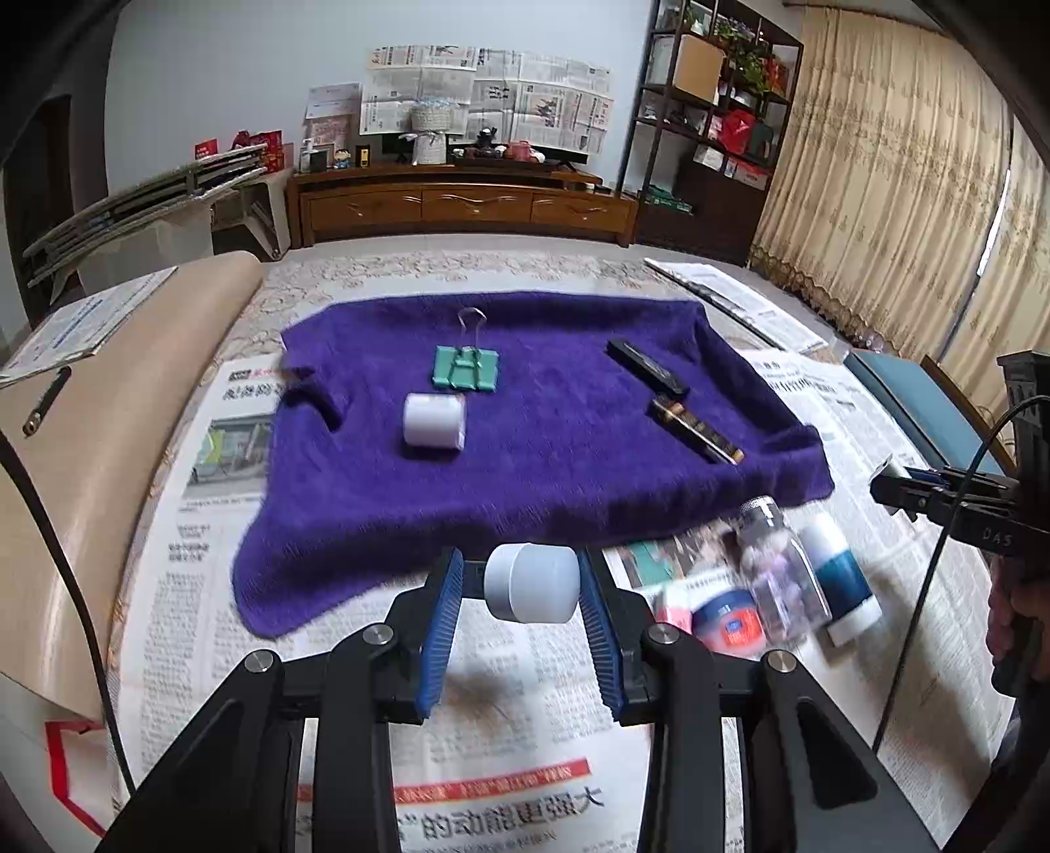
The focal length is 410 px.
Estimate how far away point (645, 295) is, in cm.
45.6
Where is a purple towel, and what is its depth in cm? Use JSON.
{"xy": [563, 460], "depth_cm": 23.6}
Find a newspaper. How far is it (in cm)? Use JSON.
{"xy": [519, 759], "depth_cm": 12.7}
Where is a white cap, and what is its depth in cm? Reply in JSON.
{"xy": [530, 581], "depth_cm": 10.5}
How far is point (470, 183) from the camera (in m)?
1.642
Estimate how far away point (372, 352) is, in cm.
27.7
